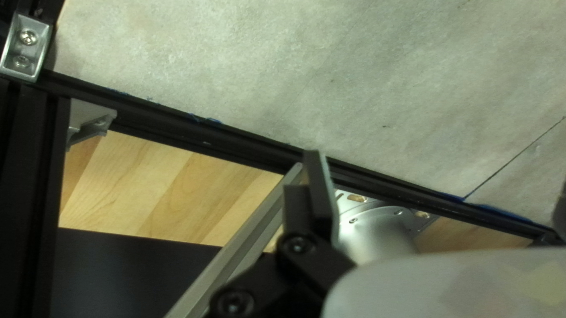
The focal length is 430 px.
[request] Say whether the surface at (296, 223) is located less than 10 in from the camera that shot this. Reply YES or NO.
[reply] YES
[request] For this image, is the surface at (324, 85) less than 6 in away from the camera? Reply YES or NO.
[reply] NO
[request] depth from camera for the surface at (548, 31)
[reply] approx. 14.3 in
